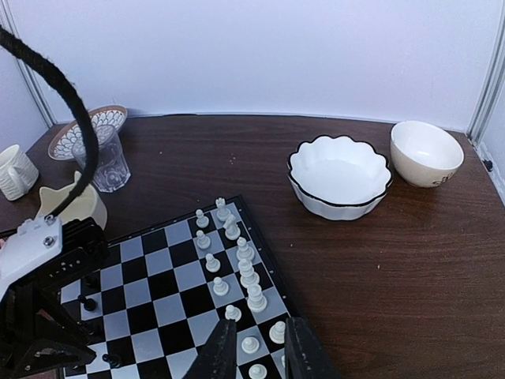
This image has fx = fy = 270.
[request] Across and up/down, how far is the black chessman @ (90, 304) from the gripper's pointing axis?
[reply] Left: 0.191 m, then down: 0.133 m
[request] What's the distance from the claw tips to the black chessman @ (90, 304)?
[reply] About 0.256 m
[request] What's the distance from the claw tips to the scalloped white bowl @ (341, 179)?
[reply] About 0.311 m
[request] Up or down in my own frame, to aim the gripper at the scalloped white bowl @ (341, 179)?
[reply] Down
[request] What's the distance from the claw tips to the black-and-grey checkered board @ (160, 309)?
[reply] About 0.199 m
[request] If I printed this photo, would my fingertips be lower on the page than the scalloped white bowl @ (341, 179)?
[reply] Yes
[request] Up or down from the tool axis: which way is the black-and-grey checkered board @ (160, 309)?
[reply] Down
